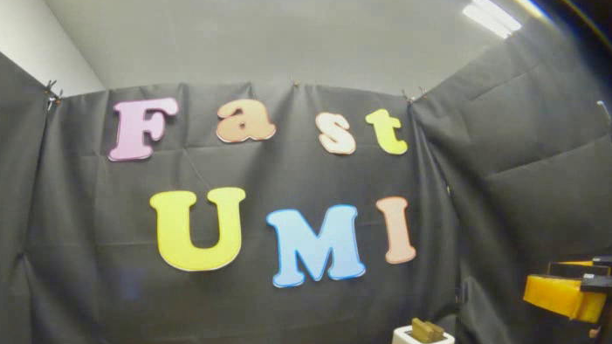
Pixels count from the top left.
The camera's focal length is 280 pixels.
(1) Camera-to-point at column 148, row 31 range?
Solution: ~1.88 m
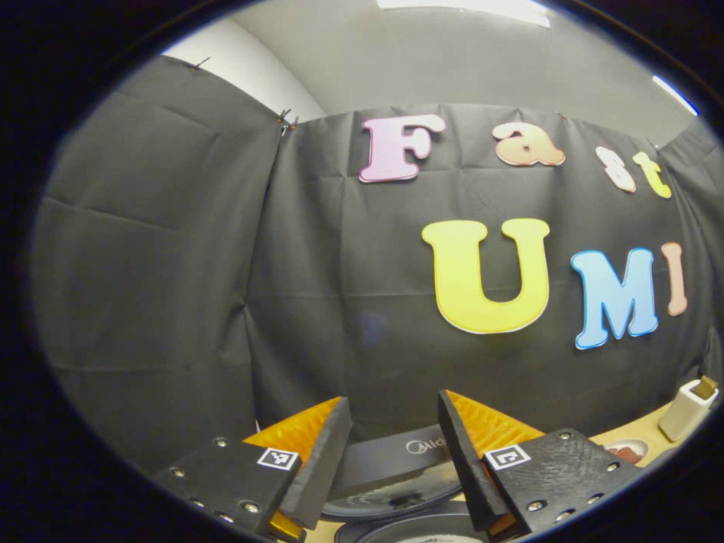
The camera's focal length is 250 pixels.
(2) Camera-to-point at column 376, row 162 range?
Solution: ~0.66 m
